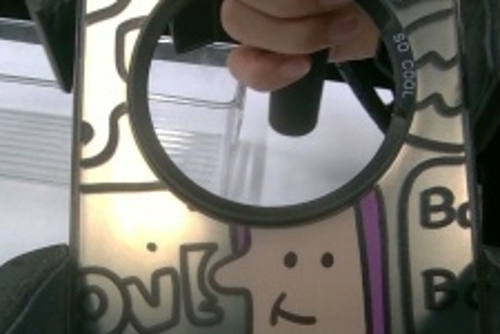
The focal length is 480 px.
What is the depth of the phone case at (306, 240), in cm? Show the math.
Physical span ≈ 7.1 cm
Edge pixels: (72, 240), (474, 240)
Span in the image = 474 - 72 = 402 px
Distance = focal length × physical span / span in the image = 480 × 7.1 / 402 = 8.5 cm
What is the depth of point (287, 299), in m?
0.083
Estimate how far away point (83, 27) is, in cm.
9.2
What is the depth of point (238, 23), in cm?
17.7
